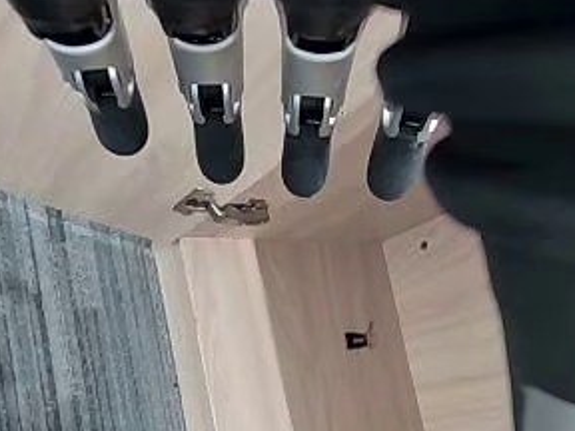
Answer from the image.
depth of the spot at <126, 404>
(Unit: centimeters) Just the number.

66.8

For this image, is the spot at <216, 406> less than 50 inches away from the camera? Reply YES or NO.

YES

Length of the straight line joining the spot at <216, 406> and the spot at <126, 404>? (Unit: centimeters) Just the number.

10.1

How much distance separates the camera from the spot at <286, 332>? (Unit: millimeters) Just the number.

751

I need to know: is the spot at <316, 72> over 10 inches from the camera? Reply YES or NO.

NO

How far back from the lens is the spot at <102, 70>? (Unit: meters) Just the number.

0.143

